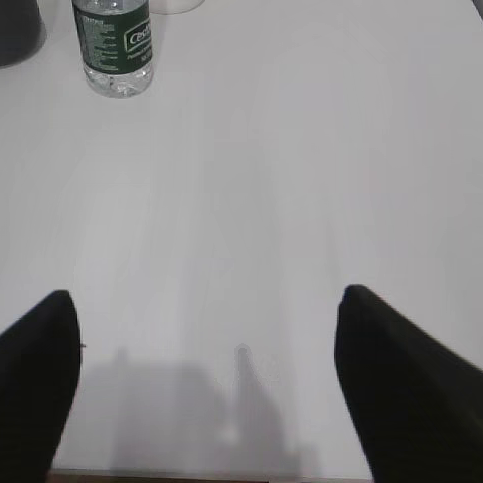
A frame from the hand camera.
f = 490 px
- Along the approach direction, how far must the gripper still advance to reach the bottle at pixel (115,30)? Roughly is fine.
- 11 inches along the approach axis.
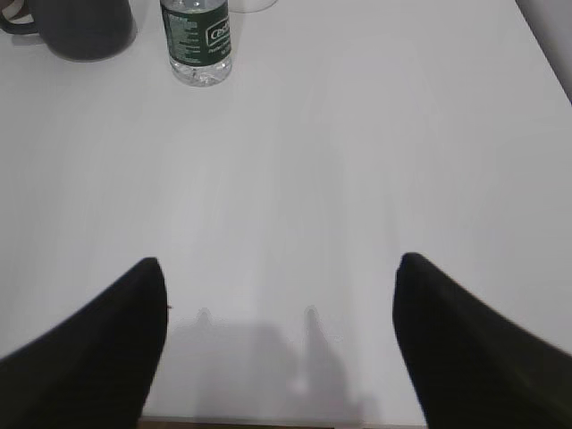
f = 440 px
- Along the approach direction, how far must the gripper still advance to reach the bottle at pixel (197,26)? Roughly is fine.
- 11 inches along the approach axis.
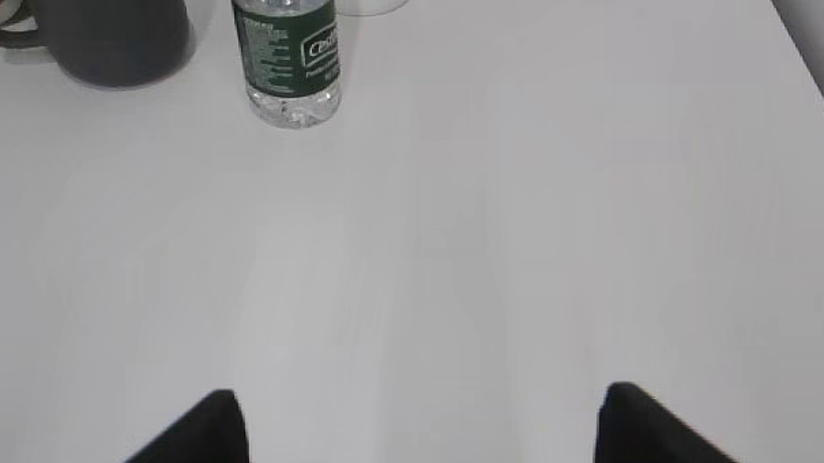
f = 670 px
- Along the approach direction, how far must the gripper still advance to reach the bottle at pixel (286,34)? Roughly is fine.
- 11 inches along the approach axis.
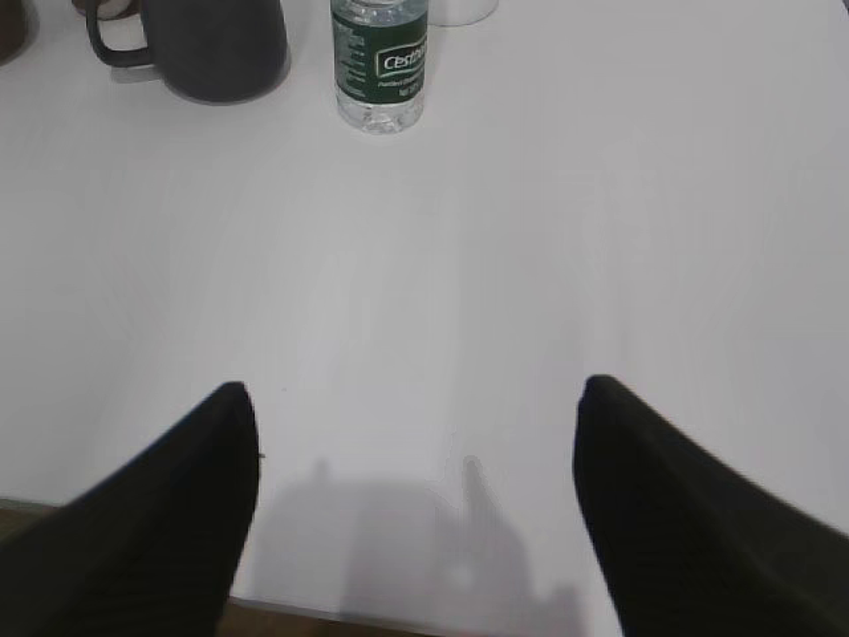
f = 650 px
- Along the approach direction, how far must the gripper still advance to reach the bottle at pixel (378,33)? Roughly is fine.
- 11 inches along the approach axis.
